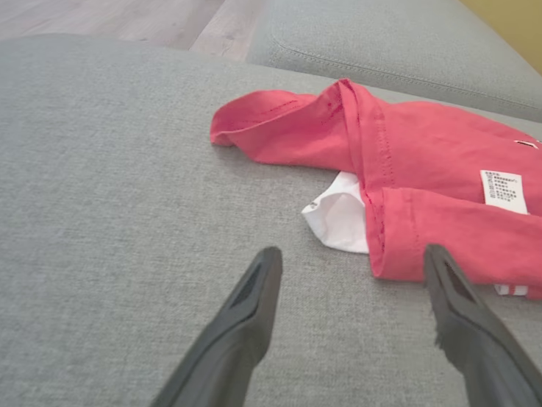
**Question:** How far back from the lens is the surface at [95, 226]?
**Answer:** 19.0 cm.

**Question:** Please identify which of the surface at [201, 202] and the surface at [240, 38] is nearest the camera.
**Answer:** The surface at [201, 202].

**Question:** Depth to the surface at [243, 149], please.
**Answer:** 22.4 cm.

**Question:** Give the depth of the surface at [346, 178] relative to the camera.
**Answer:** 22.3 cm.

**Question:** Please tell me the depth of the surface at [384, 103] as seen from the camera.
**Answer:** 23.0 cm.

**Question:** Tell me the distance from the viewpoint to the surface at [509, 104].
**Answer:** 52.7 cm.

**Question:** How long would a straight line from the surface at [201, 202] to the surface at [384, 103] be?
**Answer:** 13.1 cm.

